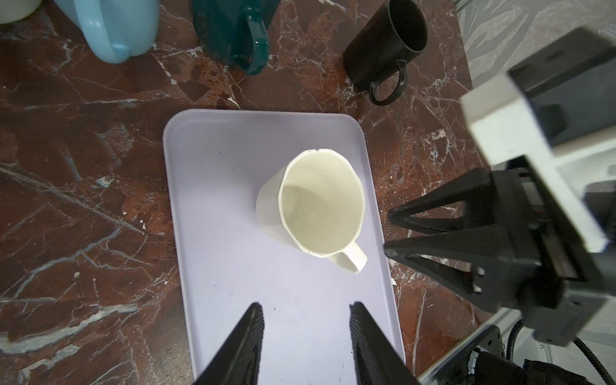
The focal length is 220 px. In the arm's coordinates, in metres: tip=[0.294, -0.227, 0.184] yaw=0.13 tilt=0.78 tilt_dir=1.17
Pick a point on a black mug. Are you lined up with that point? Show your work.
Black mug: pixel (387, 50)
Going straight down, the gripper lands at: (236, 267)
Offset right in the picture ~ 0.173 m
Offset up in the picture ~ 0.267 m
Picture right, in the arm's axes = (cos(yaw), sin(yaw)) = (cos(0.13), sin(0.13)) = (0.992, 0.130)
Picture up, in the arm's axes = (-sin(yaw), cos(yaw)) = (-0.130, 0.992)
Move = offset right * picture right + offset up * picture up = 0.173 * (0.992, 0.130) + 0.267 * (-0.130, 0.992) = (0.137, 0.287) m
New position = tip + move = (0.294, -0.227) + (0.137, 0.287) = (0.431, 0.060) m
Length of the move = sqrt(0.137**2 + 0.287**2) = 0.318 m
Lined up (within 0.02 m)? 0.318 >= 0.02, so no
